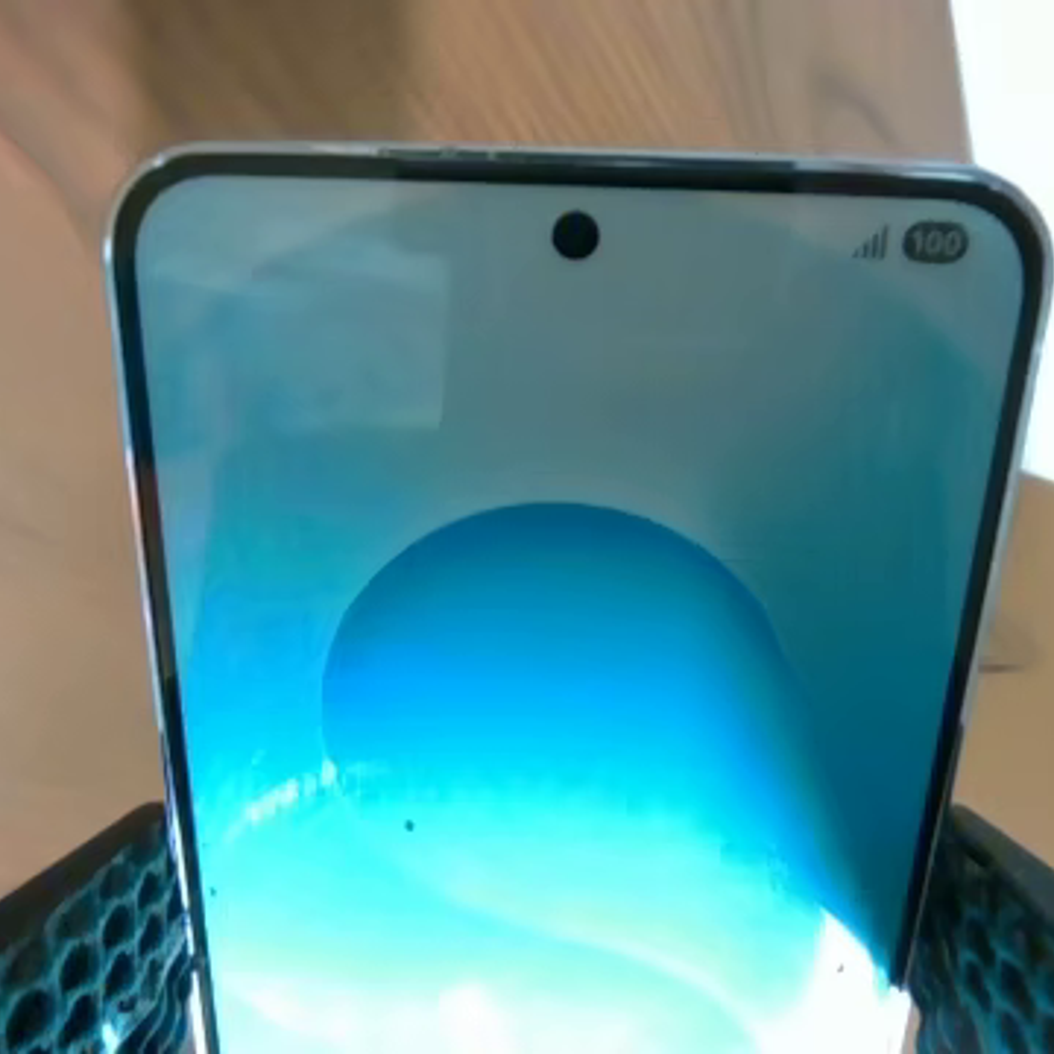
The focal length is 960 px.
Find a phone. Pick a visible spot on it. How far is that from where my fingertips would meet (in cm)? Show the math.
Where the fingertips would meet: pixel (531, 866), depth ~ 9.5 cm
Phone: pixel (575, 408), depth ~ 7.5 cm
Ahead = object depth - fingertip depth = 7.5 - 9.5 = -2.0 cm
Right of the fingertips ~ 0.4 cm
Down from the fingertips ~ -4.3 cm
Straight-line distance = sqrt(ahead**2 + right**2 + down**2) = sqrt((-2.0)**2 + 0.4**2 + (-4.3)**2) = 4.8 cm
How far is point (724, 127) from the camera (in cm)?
38.5
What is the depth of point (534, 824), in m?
0.087
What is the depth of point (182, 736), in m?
0.084
